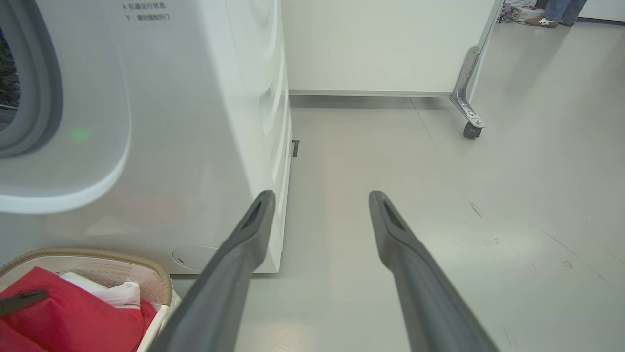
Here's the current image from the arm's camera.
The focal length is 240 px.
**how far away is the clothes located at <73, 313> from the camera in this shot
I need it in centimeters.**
25.5 centimeters

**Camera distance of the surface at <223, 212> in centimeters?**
26.8 centimeters

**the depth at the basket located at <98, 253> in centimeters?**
30.7 centimeters

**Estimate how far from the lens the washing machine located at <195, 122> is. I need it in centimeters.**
18.5 centimeters

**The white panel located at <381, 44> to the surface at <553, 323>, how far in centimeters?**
70.0 centimeters

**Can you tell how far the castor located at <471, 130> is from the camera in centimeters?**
68.5 centimeters

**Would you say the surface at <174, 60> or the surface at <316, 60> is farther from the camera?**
the surface at <316, 60>

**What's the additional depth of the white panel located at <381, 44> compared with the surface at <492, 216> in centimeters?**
16.7 centimeters

